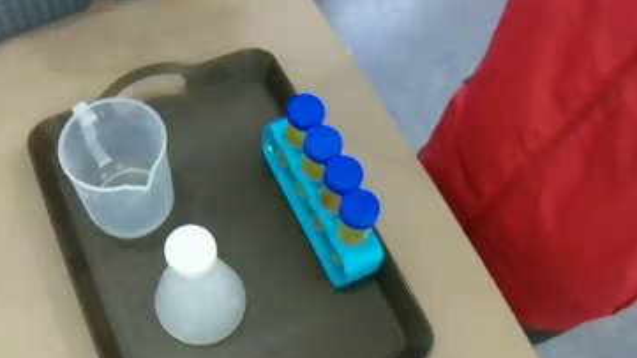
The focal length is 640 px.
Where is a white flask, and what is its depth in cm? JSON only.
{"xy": [200, 293], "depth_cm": 51.3}
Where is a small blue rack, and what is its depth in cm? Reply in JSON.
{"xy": [350, 263], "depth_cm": 57.0}
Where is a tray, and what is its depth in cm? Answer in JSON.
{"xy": [314, 343], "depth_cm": 59.0}
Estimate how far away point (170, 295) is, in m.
0.527
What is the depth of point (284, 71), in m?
0.727
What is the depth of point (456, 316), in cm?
61.0
